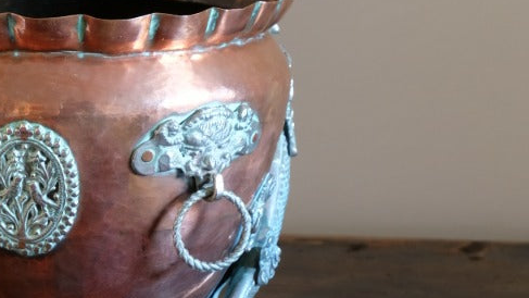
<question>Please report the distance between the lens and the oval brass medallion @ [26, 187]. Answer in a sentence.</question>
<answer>Seen from the camera, the oval brass medallion @ [26, 187] lies at a depth of 105.0 cm.</answer>
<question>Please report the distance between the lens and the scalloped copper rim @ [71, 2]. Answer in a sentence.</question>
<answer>Seen from the camera, the scalloped copper rim @ [71, 2] lies at a depth of 125.3 cm.</answer>
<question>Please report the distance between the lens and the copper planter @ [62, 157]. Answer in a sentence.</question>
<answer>Seen from the camera, the copper planter @ [62, 157] lies at a depth of 104.6 cm.</answer>
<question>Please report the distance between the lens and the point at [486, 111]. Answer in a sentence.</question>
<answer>Seen from the camera, the point at [486, 111] lies at a depth of 157.2 cm.</answer>
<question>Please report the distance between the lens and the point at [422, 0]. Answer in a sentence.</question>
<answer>Seen from the camera, the point at [422, 0] lies at a depth of 153.5 cm.</answer>
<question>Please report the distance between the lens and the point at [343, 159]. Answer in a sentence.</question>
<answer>Seen from the camera, the point at [343, 159] lies at a depth of 160.1 cm.</answer>
